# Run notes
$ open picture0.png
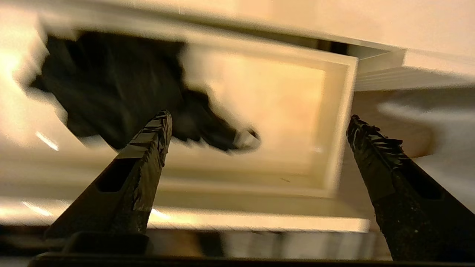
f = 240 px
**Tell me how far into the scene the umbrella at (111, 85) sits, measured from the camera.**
~0.273 m

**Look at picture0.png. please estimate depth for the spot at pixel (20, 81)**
~0.318 m

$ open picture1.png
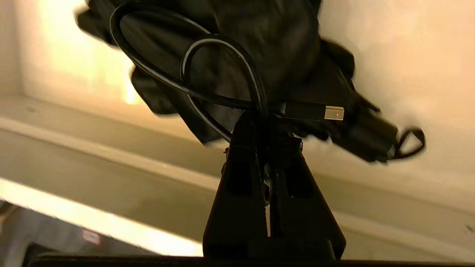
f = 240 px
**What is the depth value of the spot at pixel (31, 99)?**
~0.285 m

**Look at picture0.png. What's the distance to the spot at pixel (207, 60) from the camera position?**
~0.353 m

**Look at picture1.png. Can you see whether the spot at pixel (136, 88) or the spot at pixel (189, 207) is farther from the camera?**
The spot at pixel (136, 88)

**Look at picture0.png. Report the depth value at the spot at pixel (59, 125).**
~0.335 m

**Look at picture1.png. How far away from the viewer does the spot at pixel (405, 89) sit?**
~0.208 m

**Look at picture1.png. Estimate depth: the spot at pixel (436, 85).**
~0.203 m

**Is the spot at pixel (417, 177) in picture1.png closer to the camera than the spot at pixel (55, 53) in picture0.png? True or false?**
True

